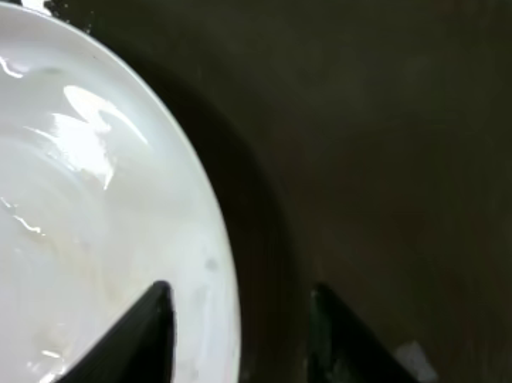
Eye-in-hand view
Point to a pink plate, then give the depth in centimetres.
I don't see a pink plate.

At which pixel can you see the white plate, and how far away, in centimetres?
(47, 207), 15.2cm

